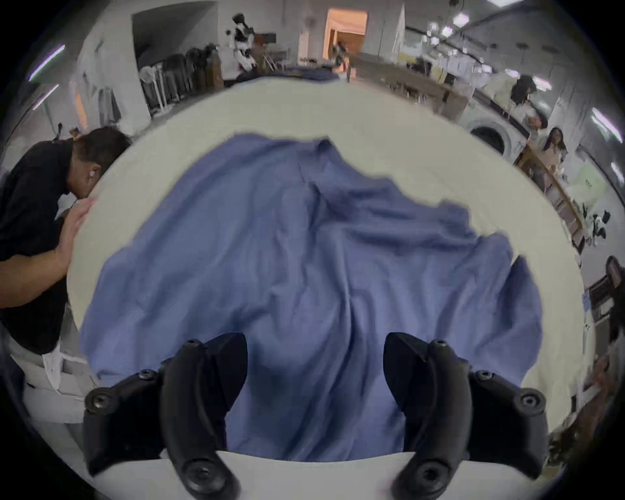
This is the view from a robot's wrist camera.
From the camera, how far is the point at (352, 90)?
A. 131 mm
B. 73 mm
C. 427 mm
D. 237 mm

C

